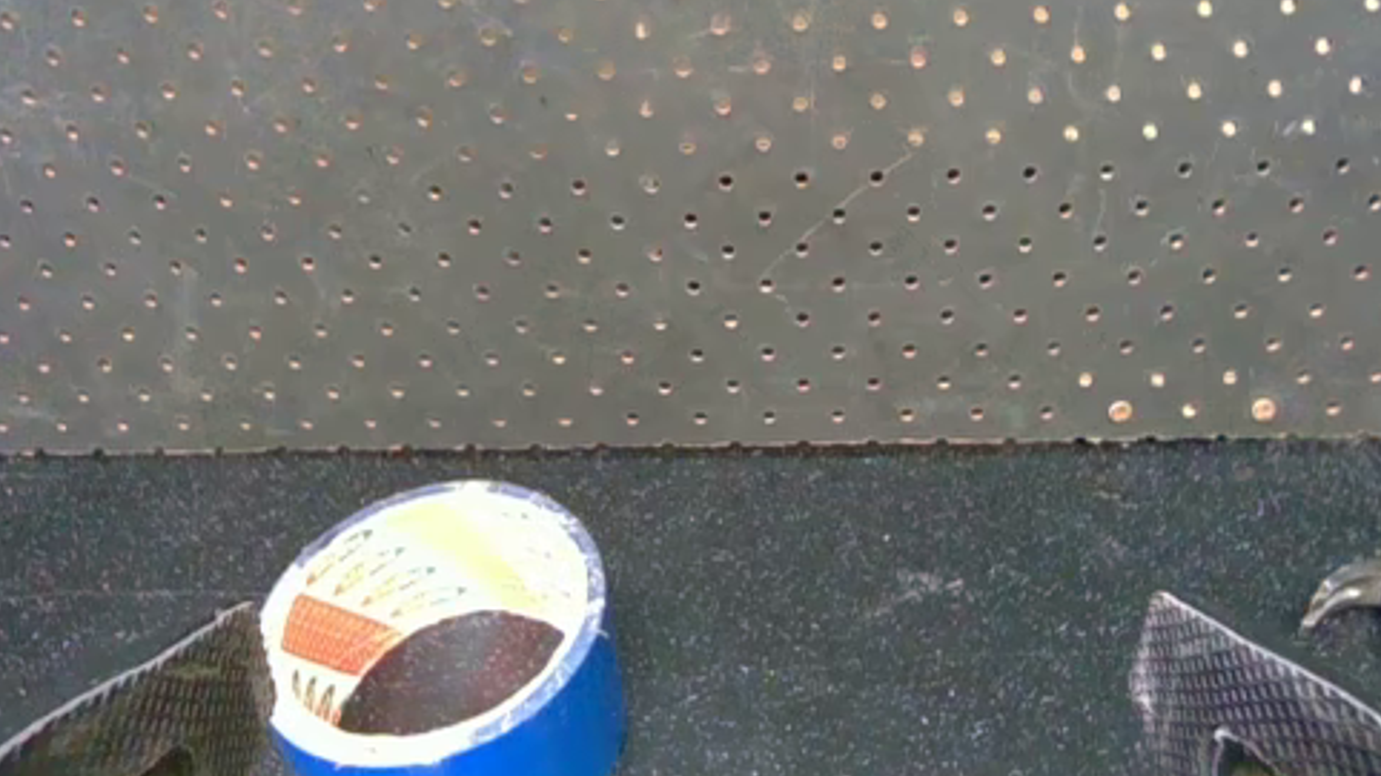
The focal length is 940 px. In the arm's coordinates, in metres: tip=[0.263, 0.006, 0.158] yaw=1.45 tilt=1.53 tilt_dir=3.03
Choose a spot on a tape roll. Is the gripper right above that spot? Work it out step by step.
Tape roll: at (479, 731)
Going straight down, the gripper lands: below the picture
Offset right in the picture ≈ -0.056 m
Offset up in the picture ≈ 0.062 m
Picture right, in the arm's axes = (cos(yaw), sin(yaw)) = (cos(1.45), sin(1.45)) = (0.121, 0.993)
Picture up, in the arm's axes = (-sin(yaw), cos(yaw)) = (-0.993, 0.121)
Move = offset right · picture right + offset up · picture up = -0.056 · (0.121, 0.993) + 0.062 · (-0.993, 0.121) = (-0.068, -0.048) m
New position = tip + move = (0.263, 0.006) + (-0.068, -0.048) = (0.195, -0.042) m
Distance to move = √((-0.068)² + (-0.048)²) = 0.083 m
Lined up (within 0.02 m)? 0.083 ≥ 0.02, so no
